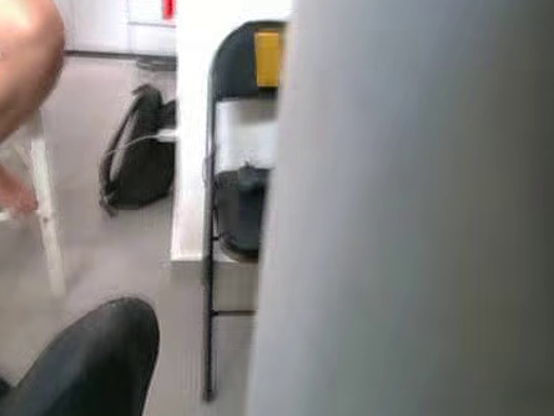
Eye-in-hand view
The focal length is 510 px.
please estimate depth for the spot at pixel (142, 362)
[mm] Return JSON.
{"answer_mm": 79}
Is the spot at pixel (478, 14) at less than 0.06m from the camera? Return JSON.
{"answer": false}
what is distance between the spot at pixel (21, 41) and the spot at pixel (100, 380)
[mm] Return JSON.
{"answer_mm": 871}
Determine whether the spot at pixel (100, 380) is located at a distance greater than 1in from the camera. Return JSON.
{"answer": true}
